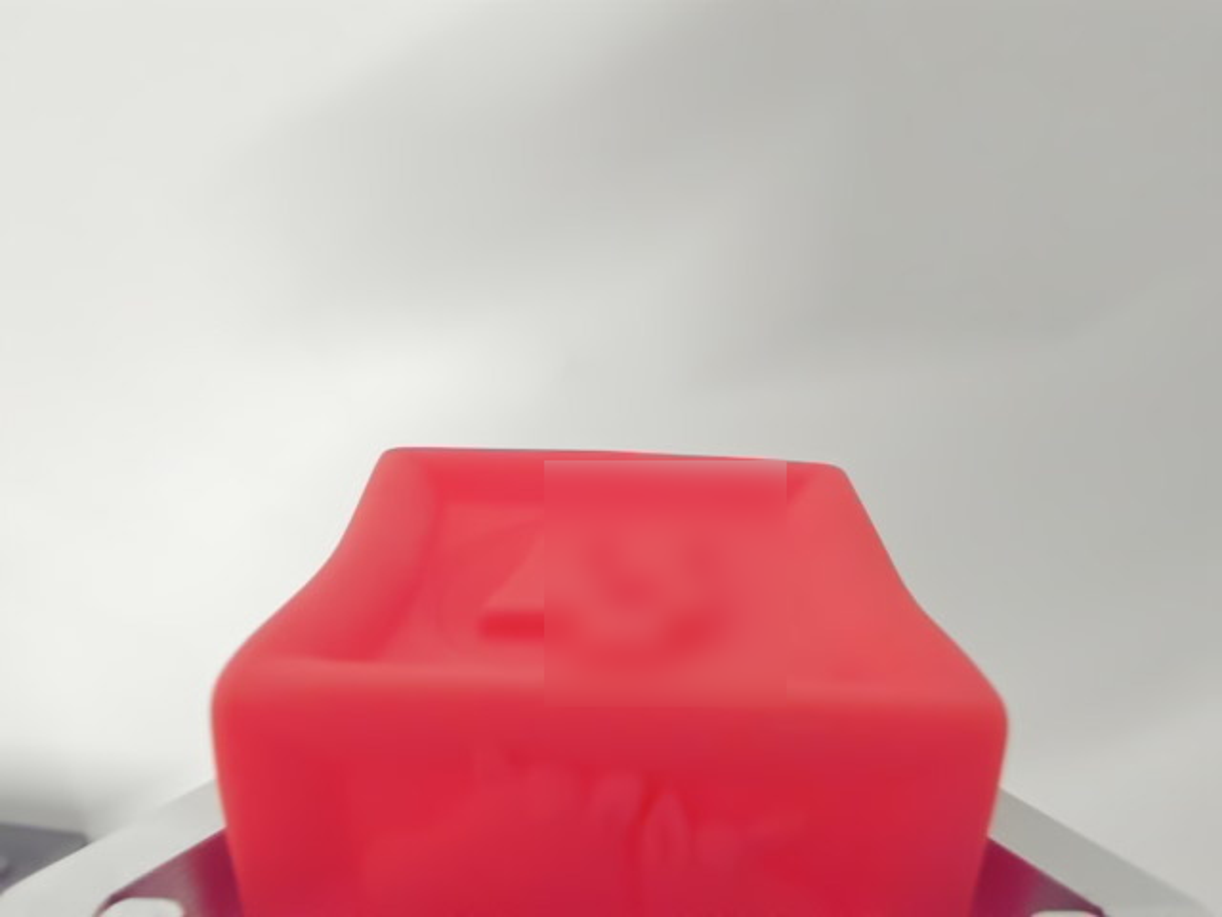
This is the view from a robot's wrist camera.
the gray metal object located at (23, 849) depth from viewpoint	24.7 centimetres
